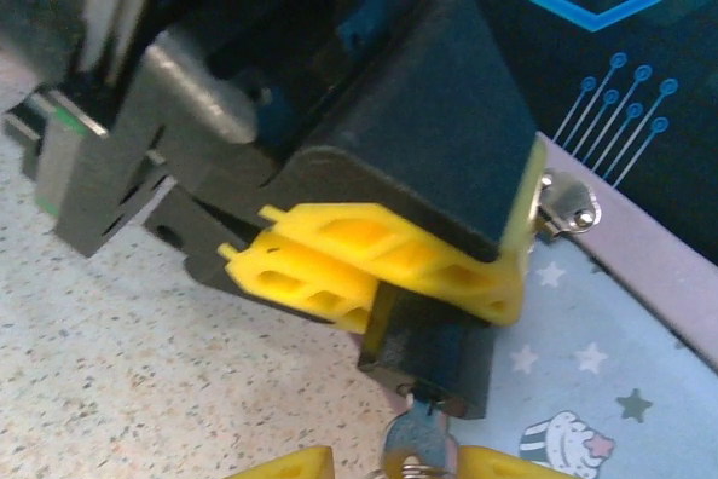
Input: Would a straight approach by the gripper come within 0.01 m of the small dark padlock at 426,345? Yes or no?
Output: no
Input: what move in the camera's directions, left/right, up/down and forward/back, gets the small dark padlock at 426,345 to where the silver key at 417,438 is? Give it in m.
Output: 0.002 to the left / 0.019 down / 0.000 forward
